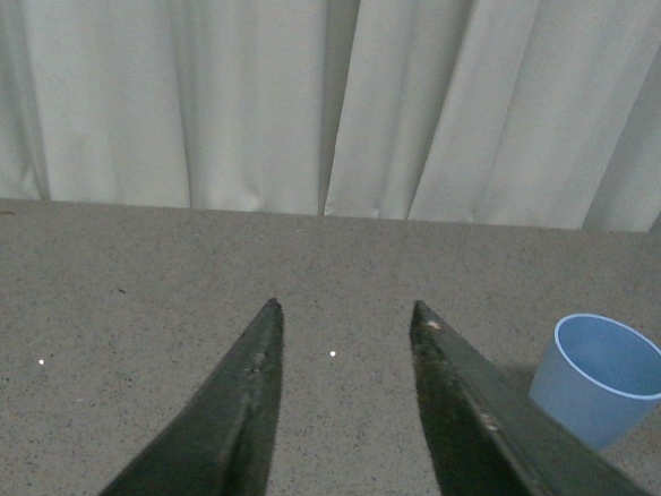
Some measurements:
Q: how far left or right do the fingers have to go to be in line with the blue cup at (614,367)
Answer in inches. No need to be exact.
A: right by 10 inches
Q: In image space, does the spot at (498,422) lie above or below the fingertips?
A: below
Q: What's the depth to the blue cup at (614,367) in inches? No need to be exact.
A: approx. 14 inches
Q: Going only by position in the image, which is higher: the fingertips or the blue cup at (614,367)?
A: the fingertips
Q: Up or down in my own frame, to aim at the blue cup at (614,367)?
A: down
